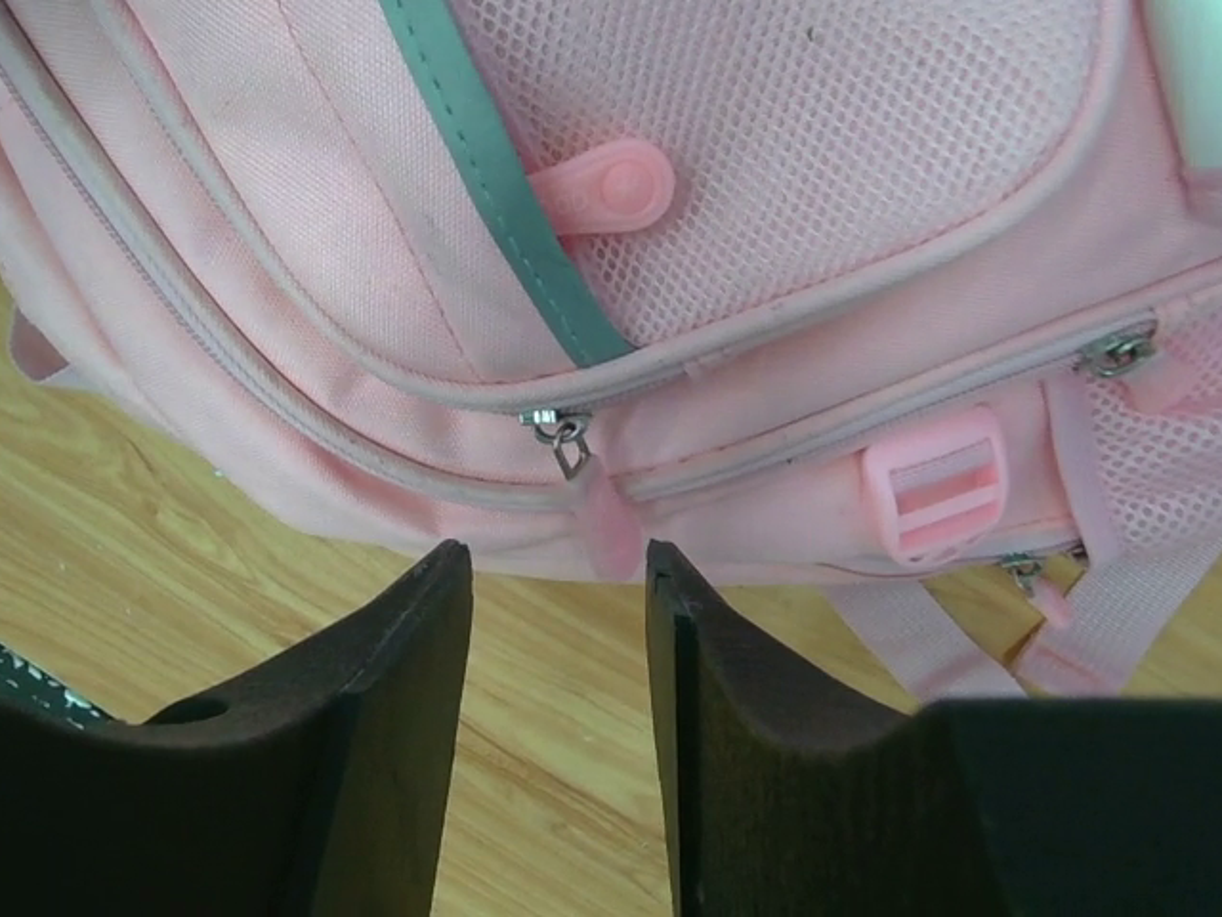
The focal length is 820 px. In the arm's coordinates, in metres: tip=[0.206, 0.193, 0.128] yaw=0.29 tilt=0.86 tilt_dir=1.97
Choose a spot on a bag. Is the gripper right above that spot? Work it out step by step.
Bag: at (858, 295)
Going straight down, the gripper lands at: (574, 547)
Error right in the picture ≈ 0.050 m
Error up in the picture ≈ 0.045 m
Picture right, in the arm's axes = (cos(yaw), sin(yaw)) = (cos(0.29), sin(0.29)) = (0.958, 0.286)
Picture up, in the arm's axes = (-sin(yaw), cos(yaw)) = (-0.286, 0.958)
Move = error right × picture right + error up × picture up = 0.050 × (0.958, 0.286) + 0.045 × (-0.286, 0.958) = (0.035, 0.057) m
Target = tip + move = (0.206, 0.193) + (0.035, 0.057) = (0.241, 0.250) m
Distance to move = √(0.035² + 0.057²) = 0.067 m
Lined up (within 0.02 m)? 0.067 ≥ 0.02, so no
